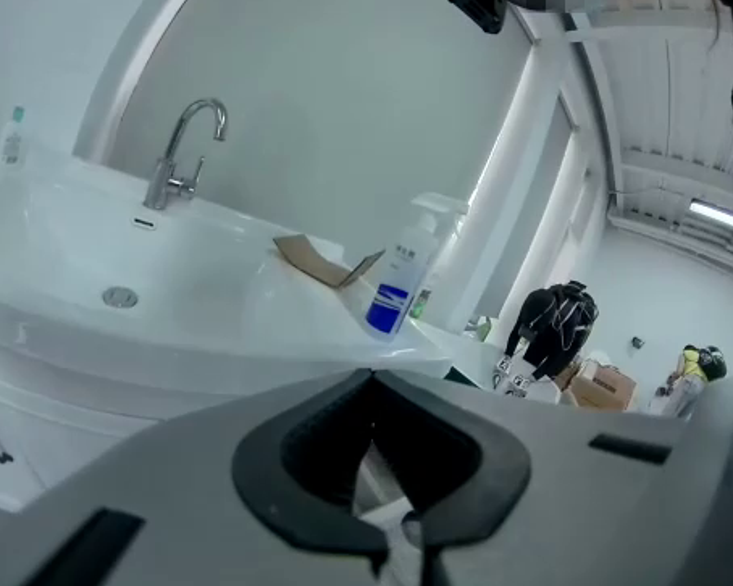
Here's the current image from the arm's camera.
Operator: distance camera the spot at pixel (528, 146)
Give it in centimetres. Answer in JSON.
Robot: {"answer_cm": 107.8}
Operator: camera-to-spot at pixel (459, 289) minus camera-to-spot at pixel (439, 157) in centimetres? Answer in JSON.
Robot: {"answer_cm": 26.6}
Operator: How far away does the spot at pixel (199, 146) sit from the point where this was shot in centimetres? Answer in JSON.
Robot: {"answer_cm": 58.5}
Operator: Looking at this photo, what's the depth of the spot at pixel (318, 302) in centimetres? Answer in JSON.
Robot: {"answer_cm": 43.0}
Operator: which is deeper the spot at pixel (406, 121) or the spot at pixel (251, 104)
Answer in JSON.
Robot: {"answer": "spot at pixel (406, 121)"}
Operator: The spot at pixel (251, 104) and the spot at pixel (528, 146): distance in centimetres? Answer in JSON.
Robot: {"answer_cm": 142.6}
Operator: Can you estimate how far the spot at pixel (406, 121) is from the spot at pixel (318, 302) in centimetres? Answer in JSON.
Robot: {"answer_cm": 90.1}
